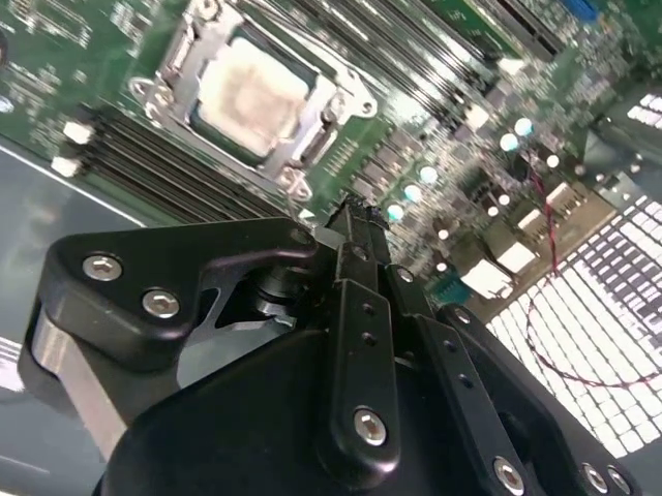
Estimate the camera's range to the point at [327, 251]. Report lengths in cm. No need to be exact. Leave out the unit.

12

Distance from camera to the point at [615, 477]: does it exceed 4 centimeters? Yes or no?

Yes.

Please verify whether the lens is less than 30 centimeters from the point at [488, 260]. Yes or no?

Yes.

